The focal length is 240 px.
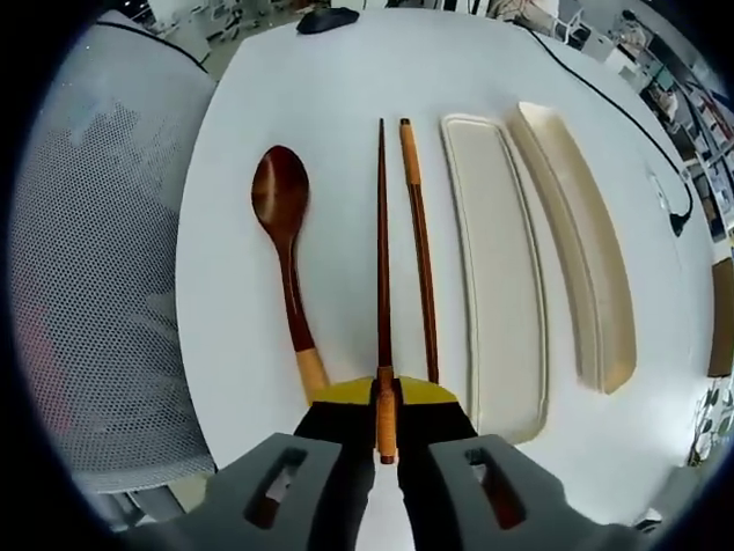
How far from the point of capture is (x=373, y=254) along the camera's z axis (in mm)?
141

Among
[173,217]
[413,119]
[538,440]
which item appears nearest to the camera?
[538,440]

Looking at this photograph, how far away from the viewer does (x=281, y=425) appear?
121mm

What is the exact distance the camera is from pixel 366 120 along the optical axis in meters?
0.166

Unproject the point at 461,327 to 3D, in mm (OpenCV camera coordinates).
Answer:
(53, 29, 129)

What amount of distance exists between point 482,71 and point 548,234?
0.697 ft

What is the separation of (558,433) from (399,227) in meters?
0.188

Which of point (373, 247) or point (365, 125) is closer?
point (373, 247)

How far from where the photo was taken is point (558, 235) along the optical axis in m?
0.135

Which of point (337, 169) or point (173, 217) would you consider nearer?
point (337, 169)

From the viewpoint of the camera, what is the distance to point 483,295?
0.132 m

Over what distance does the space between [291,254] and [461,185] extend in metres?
0.117

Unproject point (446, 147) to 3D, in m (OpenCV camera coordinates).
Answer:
(0.057, -0.093, 0.155)

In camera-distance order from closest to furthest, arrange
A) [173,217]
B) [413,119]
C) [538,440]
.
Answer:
[538,440] → [413,119] → [173,217]

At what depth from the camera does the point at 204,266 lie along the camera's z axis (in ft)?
0.479

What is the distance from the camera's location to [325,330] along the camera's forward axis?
0.133 m

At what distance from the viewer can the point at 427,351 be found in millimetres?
127

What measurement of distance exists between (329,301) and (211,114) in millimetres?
255

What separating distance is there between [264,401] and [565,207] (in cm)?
23.5

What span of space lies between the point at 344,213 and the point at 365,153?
0.165ft

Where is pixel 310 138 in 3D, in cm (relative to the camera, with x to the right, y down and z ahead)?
(-4.5, -10.5, 16.4)

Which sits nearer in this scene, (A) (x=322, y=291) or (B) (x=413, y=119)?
(A) (x=322, y=291)

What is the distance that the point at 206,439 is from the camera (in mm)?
119
